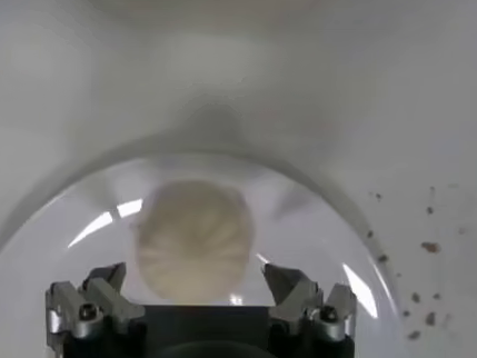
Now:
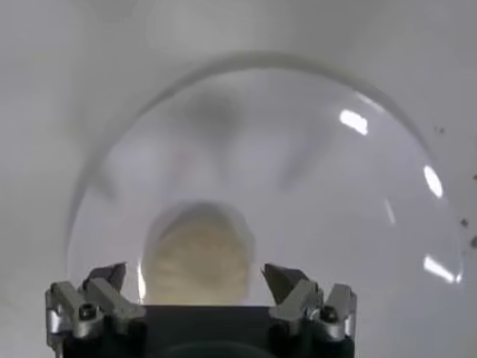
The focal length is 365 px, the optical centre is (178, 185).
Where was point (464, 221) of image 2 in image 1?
[415, 297]
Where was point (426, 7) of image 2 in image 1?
[349, 65]
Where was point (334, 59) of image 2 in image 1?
[251, 128]
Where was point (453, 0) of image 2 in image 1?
[377, 56]
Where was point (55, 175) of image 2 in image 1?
out of view
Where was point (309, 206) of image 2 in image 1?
[233, 292]
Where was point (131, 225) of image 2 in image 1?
[33, 327]
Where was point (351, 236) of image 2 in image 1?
hidden
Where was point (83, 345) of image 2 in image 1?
on the gripper
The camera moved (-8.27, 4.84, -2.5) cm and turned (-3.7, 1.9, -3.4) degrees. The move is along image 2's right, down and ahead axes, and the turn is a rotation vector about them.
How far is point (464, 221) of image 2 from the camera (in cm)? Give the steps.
Same point in image 1: (415, 297)
Lens distortion: small
With the camera's turn undone = (415, 297) rotated by (3.7, -1.9, 3.4) degrees = (388, 283)
Shift in x = 388 - 464 = -76 px
Pixels from centre = 388 - 178 = 210 px
Depth = (focal length · move right - pixels from centre · move ahead) / shift = (365 · (-8.27) - 210 · (-2.5)) / (-76) = (-3018.55 - (-525)) / (-76) = -2493.55 / (-76) = 32.8 cm
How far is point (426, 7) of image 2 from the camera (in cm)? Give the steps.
Same point in image 1: (349, 65)
Lens distortion: small
With the camera's turn undone = (349, 65) rotated by (3.7, -1.9, 3.4) degrees = (346, 51)
Shift in x = 346 - 426 = -80 px
Pixels from centre = 346 - 178 = 168 px
Depth = (focal length · move right - pixels from centre · move ahead) / shift = (365 · (-8.27) - 168 · (-2.5)) / (-80) = (-3018.55 - (-420)) / (-80) = -2598.55 / (-80) = 32.5 cm
